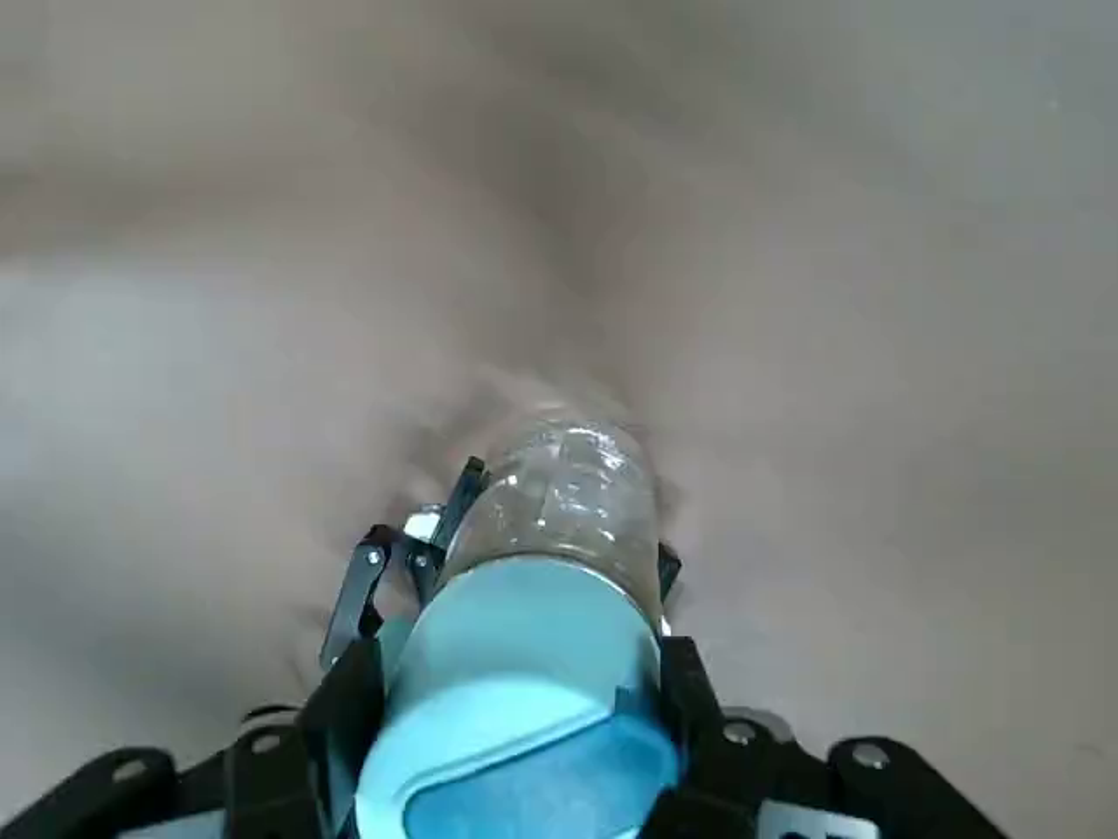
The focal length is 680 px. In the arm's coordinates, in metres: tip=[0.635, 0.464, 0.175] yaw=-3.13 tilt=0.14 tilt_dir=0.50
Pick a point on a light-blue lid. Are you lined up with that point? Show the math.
Light-blue lid: at (523, 700)
Spot straight below the gripper: (524, 659)
Offset right in the picture: about 0.006 m
Offset up in the picture: about 0.012 m (measured parallel to the ground, though from here the point appears below the landing spot)
Picture right, in the arm's axes = (cos(yaw), sin(yaw)) = (cos(-3.13), sin(-3.13)) = (-1.000, -0.012)
Picture up, in the arm's axes = (-sin(yaw), cos(yaw)) = (0.012, -1.000)
Move = offset right * picture right + offset up * picture up = 0.006 * (-1.000, -0.012) + 0.012 * (0.012, -1.000) = (-0.006, -0.012) m
Goal = tip + move = (0.635, 0.464) + (-0.006, -0.012) = (0.629, 0.452) m
Length of the move = sqrt((-0.006)^2 + (-0.012)^2) = 0.013 m
Lined up (within 0.02 m)? 0.013 < 0.02, so yes
